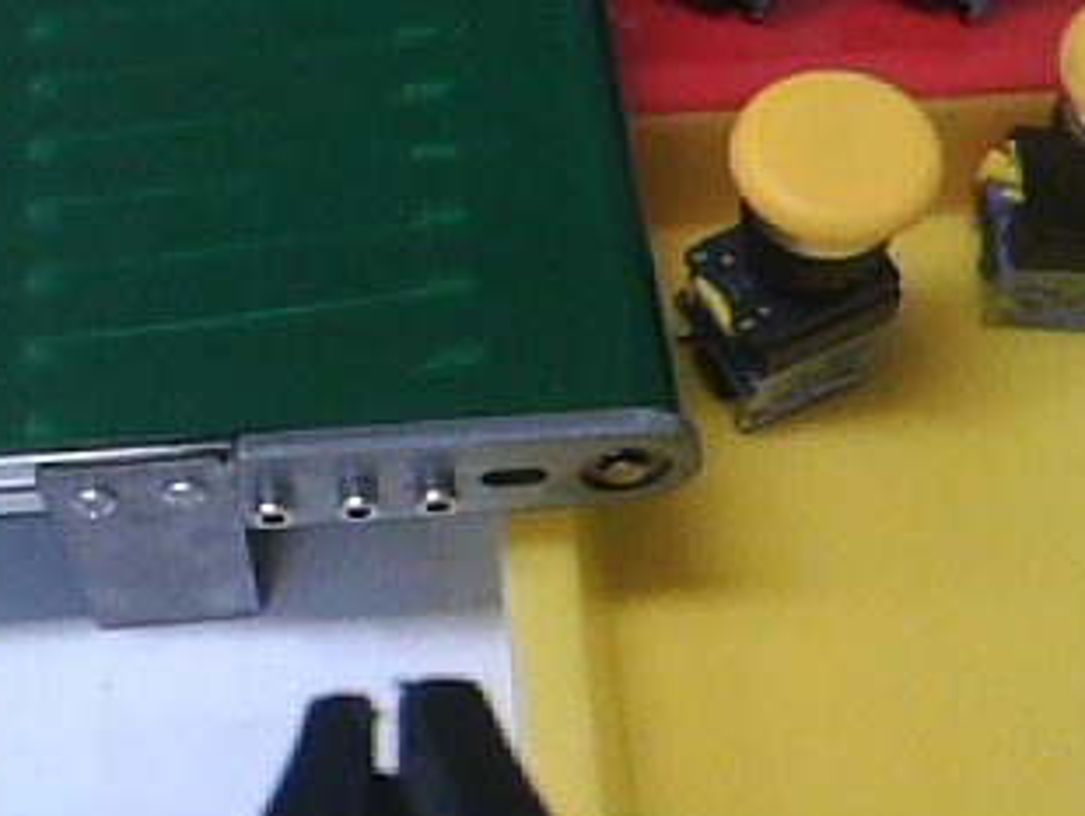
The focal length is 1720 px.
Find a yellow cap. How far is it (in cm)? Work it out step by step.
Location: (838, 155)
Edges: (765, 88), (904, 227)
Size in the image = sqrt((904 - 765)**2 + (227 - 88)**2) = 197 px
Actual size ~ 3.7 cm
Depth = focal length * actual size / size in the image = 1720 * 3.7 / 197 = 32.3 cm
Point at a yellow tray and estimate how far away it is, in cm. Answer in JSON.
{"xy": [1034, 733], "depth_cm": 33.4}
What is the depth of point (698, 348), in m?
0.370
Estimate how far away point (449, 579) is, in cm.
35.5
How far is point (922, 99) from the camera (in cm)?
37.7
